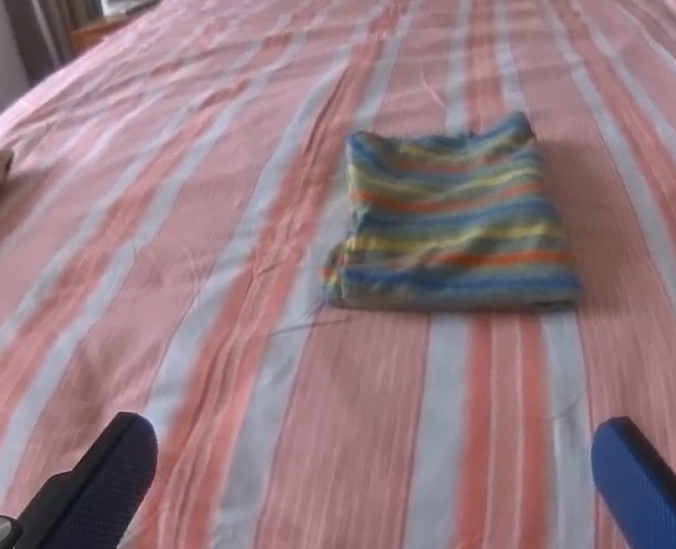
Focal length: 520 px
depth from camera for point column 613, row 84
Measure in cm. 61.0 centimeters
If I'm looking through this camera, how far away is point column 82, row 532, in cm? 7.3 centimeters
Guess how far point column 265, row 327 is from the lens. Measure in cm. 35.7 centimeters
